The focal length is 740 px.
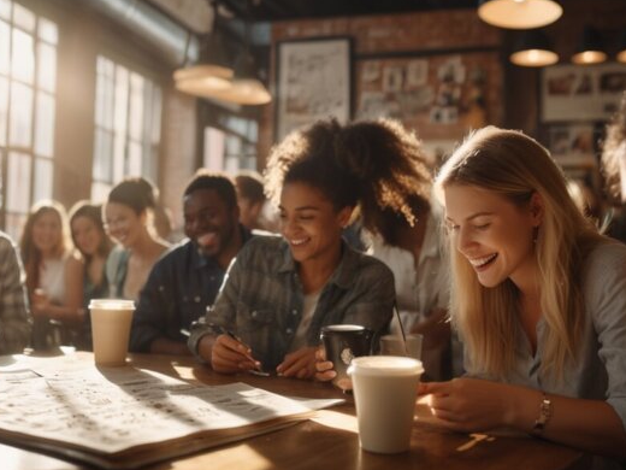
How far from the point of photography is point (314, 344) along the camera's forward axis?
81.4 inches

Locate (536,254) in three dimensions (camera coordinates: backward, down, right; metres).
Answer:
(-1.61, 0.04, 0.48)

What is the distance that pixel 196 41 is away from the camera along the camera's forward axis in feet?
21.0

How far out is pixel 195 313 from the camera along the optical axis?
2.85 metres

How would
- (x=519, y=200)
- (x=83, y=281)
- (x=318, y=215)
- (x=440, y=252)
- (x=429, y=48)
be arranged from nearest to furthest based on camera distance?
(x=519, y=200)
(x=318, y=215)
(x=440, y=252)
(x=83, y=281)
(x=429, y=48)

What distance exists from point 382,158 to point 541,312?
1.13 m

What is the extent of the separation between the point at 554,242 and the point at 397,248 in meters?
1.29

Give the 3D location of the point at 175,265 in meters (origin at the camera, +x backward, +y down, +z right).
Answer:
(-2.91, 0.12, -0.54)

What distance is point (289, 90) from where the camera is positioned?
6813 millimetres

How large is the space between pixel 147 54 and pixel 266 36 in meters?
1.36

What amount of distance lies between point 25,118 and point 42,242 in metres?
0.82

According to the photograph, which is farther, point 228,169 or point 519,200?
point 228,169

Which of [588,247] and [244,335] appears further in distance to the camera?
[244,335]

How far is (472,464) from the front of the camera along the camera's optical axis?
1071 millimetres

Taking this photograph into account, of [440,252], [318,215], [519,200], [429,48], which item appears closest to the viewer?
[519,200]

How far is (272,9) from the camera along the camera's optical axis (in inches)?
279

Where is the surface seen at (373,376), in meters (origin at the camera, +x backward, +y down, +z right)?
(-1.10, 0.21, 0.09)

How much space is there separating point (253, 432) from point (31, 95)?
397cm

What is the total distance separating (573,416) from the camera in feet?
4.03

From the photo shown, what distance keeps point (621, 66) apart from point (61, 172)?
183 inches

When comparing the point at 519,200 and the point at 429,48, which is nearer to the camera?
the point at 519,200

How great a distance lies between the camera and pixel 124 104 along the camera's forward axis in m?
6.07

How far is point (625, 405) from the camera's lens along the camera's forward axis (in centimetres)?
128
